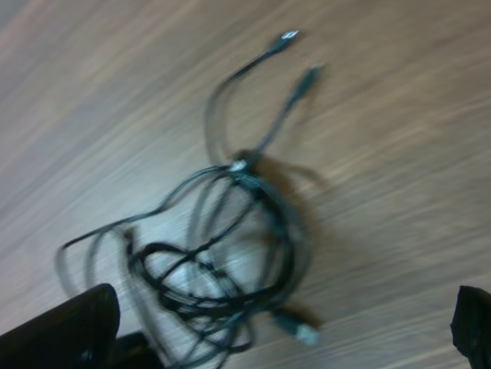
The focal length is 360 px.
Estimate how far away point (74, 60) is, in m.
0.385
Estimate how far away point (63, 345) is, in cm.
7.2
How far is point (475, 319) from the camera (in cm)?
8.7
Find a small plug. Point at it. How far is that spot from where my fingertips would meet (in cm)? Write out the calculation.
Where the fingertips would meet: at (290, 303), depth ≈ 9.5 cm
Small plug: at (290, 321), depth ≈ 24.8 cm
Forward = object depth - fingertip depth = 24.8 - 9.5 = 15.3 cm
Right of the fingertips ≈ 0.0 cm
Down from the fingertips ≈ 6.9 cm
Total distance = √(forward² + right² + down²) = √(15.3² + 0.0² + 6.9²) = 16.8 cm
